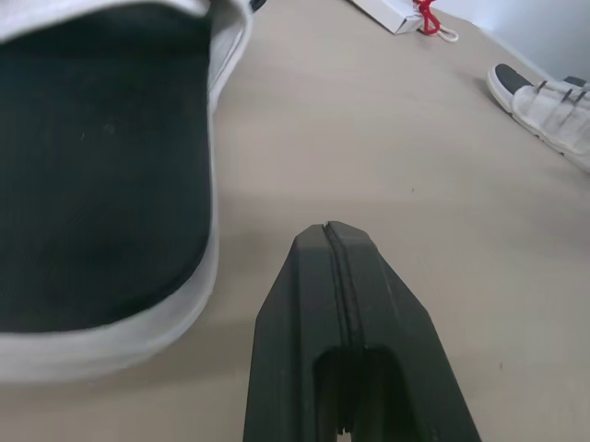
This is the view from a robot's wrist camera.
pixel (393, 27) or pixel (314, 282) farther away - pixel (393, 27)
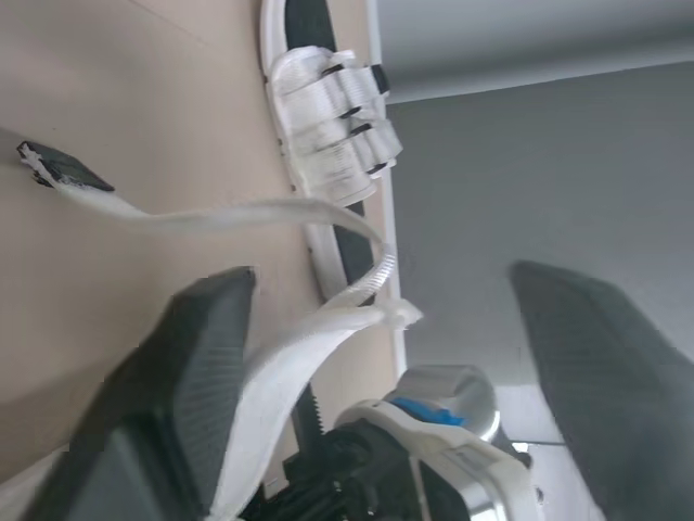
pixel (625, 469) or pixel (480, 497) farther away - pixel (480, 497)
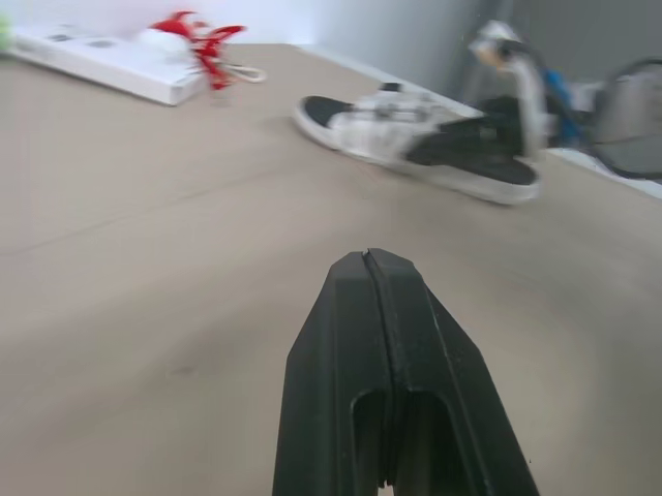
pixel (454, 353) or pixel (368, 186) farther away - pixel (368, 186)
